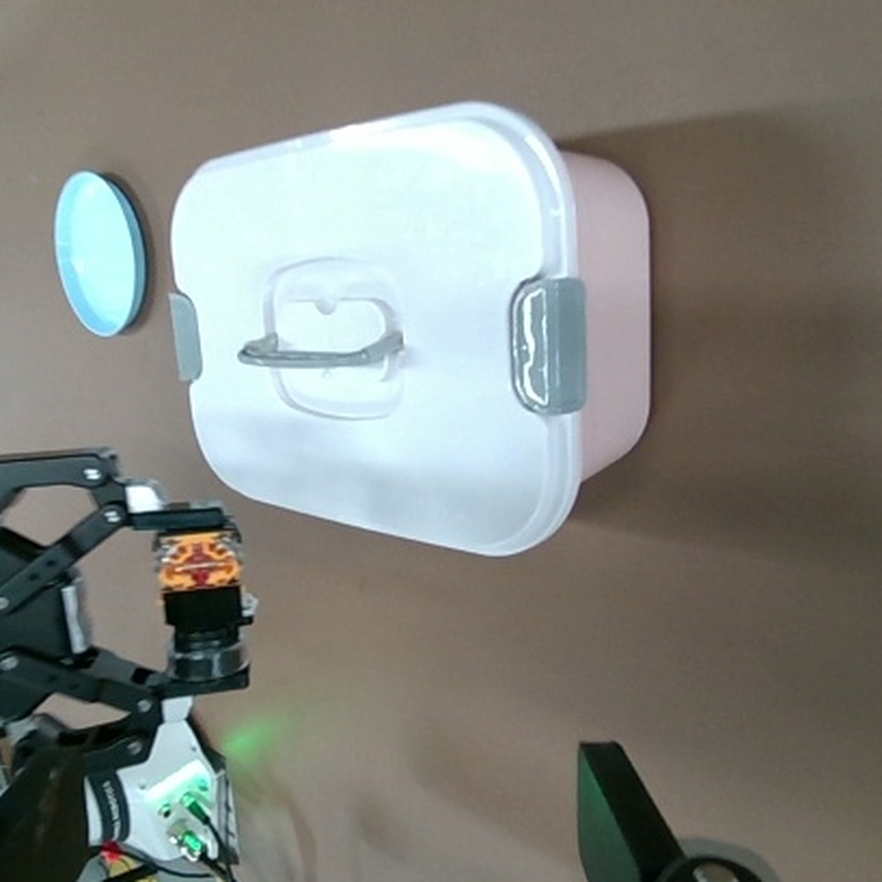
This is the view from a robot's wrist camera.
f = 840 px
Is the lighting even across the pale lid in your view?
No, the lid is brightly lit and looks washed out in places.

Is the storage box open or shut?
The storage box is shut, with its lid on.

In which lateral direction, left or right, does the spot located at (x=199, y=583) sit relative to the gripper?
Left

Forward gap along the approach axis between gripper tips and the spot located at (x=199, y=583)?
About 20.7 centimeters

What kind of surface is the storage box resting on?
It is resting on a plain, brownish surface.

